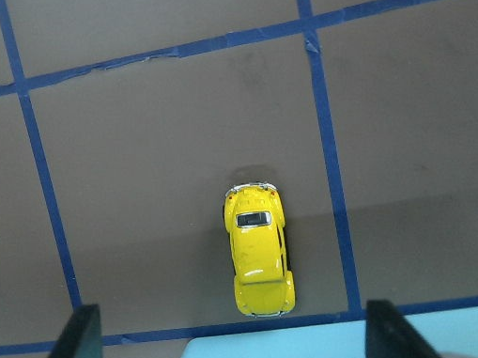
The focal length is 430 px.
the car span	0.106 metres
depth to the car	0.328 metres
width across the car	0.040 metres
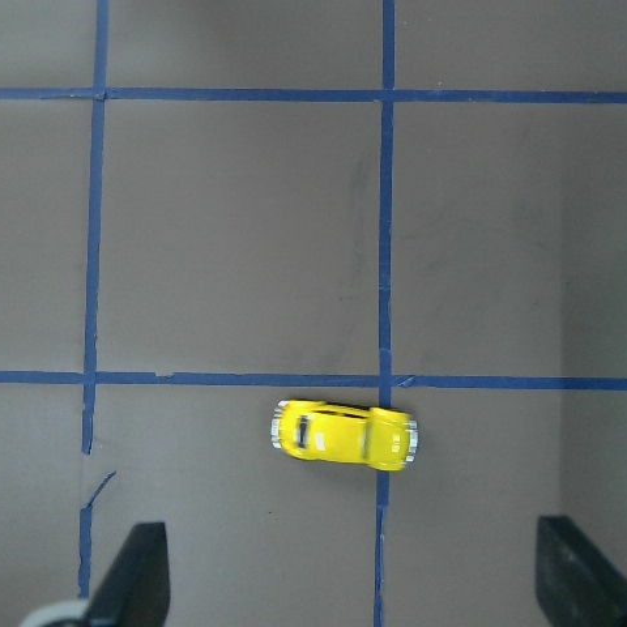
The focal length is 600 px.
depth to the car	0.474 metres
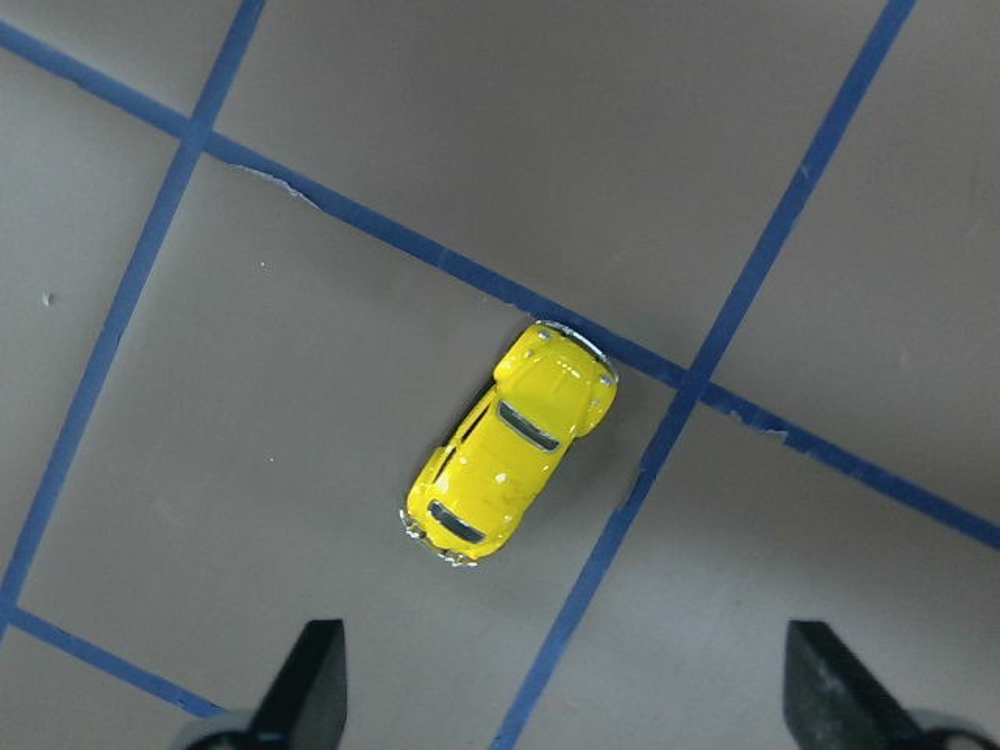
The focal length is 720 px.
depth to the car	0.265 metres
